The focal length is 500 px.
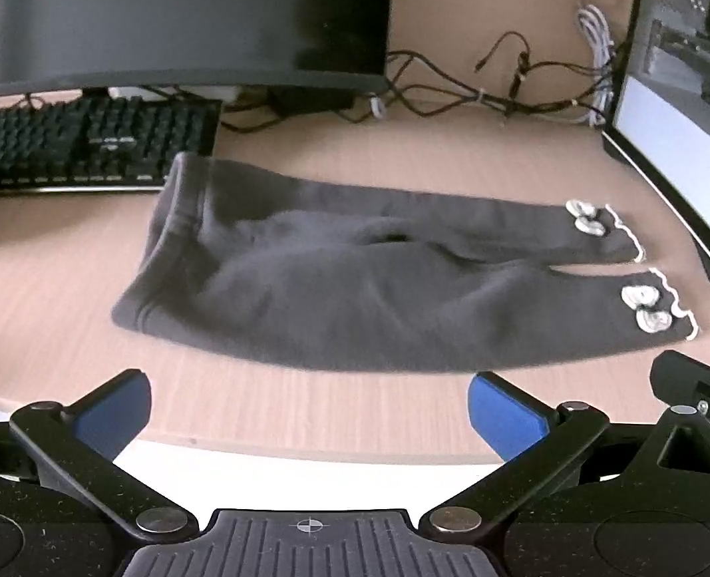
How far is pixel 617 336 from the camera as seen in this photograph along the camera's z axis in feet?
1.148

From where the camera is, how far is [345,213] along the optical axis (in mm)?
437

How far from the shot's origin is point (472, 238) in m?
0.422

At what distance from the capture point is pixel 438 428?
0.289 m

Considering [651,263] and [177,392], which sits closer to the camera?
[177,392]

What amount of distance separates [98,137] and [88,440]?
451mm

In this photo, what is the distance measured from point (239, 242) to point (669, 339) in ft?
1.180

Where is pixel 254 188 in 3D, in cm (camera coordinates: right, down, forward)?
(-8.8, -8.8, 43.0)

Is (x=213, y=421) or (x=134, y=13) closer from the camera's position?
(x=213, y=421)

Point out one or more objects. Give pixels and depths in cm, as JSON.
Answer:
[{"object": "grey trousers", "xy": [373, 281], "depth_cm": 36.5}, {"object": "desk", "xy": [307, 421], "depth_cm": 28.5}]

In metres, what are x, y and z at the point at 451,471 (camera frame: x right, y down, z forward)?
(0.059, 0.109, 0.282)

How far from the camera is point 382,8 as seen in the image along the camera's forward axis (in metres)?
0.418

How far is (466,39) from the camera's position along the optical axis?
0.610 meters

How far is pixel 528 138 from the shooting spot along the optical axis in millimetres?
623

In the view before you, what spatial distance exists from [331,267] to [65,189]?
28.7 centimetres

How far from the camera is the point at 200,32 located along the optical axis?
0.426 meters

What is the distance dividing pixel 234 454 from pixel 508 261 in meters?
0.261

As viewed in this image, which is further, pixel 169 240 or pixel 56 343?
pixel 169 240
